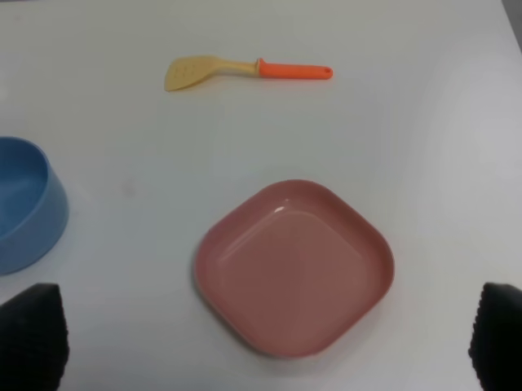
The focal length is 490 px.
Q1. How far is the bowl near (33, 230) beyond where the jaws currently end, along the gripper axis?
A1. About 25.3 cm along the axis.

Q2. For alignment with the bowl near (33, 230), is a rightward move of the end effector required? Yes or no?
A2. no

